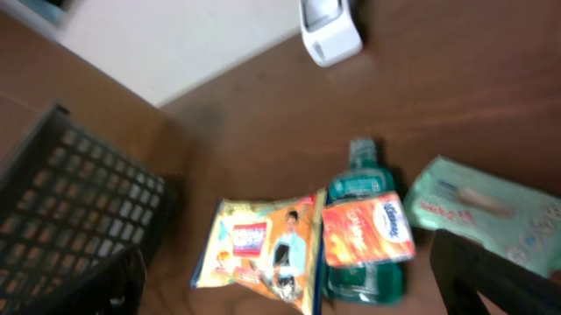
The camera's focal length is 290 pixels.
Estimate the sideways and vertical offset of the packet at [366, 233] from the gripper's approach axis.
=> 3.0 inches to the right; 3.5 inches down
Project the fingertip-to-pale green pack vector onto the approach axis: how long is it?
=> 4.9 inches
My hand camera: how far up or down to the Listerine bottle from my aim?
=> 5.2 inches down
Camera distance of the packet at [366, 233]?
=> 9.6 inches
